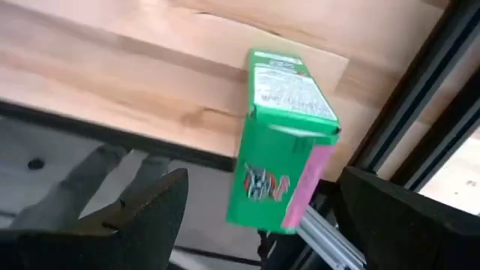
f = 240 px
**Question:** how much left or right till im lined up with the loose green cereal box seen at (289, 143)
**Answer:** Right: 0.009 meters

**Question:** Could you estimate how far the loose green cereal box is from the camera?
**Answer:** Around 0.106 meters

